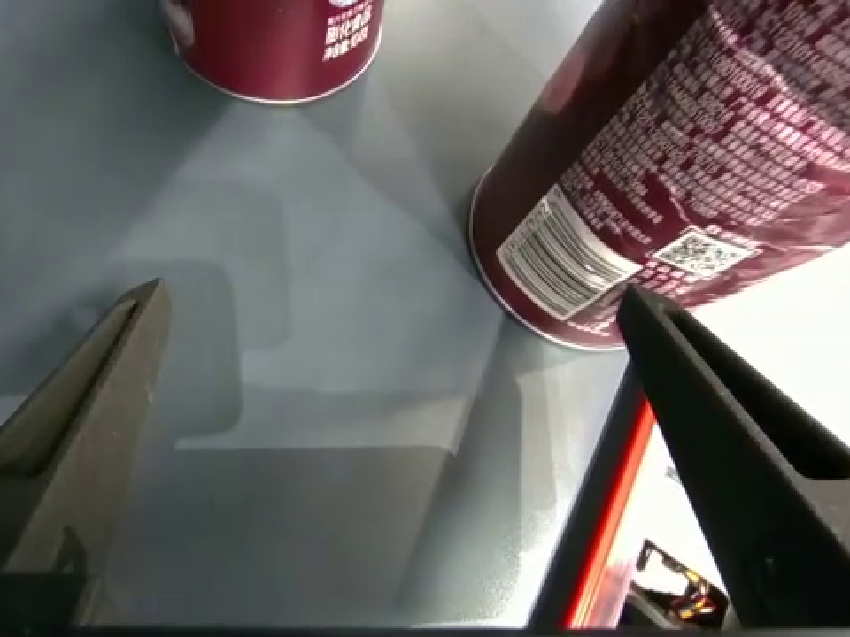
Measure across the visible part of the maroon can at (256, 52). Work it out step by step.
Real span ≈ 5.8 cm
Edge pixels: (179, 52), (376, 52)
Span in the image = 376 - 179 = 197 px
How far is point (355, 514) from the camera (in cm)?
13.9
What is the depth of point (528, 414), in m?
0.151
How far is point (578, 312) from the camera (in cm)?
14.1
